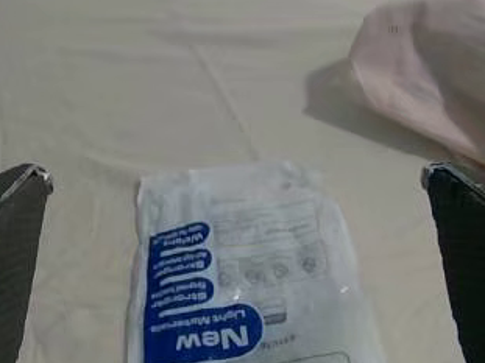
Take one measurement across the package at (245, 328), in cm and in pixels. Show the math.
Real size ≈ 18.4 cm
Endpoints: (128, 328), (375, 328)
Apparent size = 375 - 128 = 247 px
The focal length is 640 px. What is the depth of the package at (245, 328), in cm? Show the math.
Distance = focal length × real size / apparent size = 640 × 18.4 / 247 = 47.7 cm
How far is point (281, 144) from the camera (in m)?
0.608
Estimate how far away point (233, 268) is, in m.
0.507
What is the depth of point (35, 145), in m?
0.661
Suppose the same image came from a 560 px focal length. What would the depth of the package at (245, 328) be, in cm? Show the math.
Distance = focal length × real size / apparent size = 560 × 18.4 / 247 = 41.7 cm
